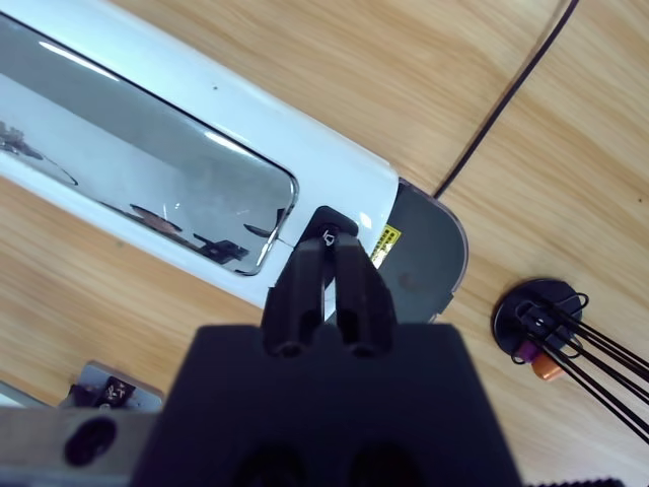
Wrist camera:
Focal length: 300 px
Operator: Tell me how far it is between point <13, 339> and point <110, 40>. In cm, please. Return JSON.
Robot: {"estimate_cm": 46.9}
Operator: Tell me how far it is between point <83, 310> and point <617, 299>. In cm, please. Return JSON.
Robot: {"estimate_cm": 67.2}
Operator: Tell me how far it is between point <531, 96> and point <615, 111>. In cm, please. Return JSON.
Robot: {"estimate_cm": 9.7}
Operator: Point <20, 60> nearer to the lens than point <615, 111>? Return JSON.
Robot: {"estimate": true}
Operator: Check: point <83, 310> nearer than 90 centimetres to camera? Return JSON.
Robot: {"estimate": true}
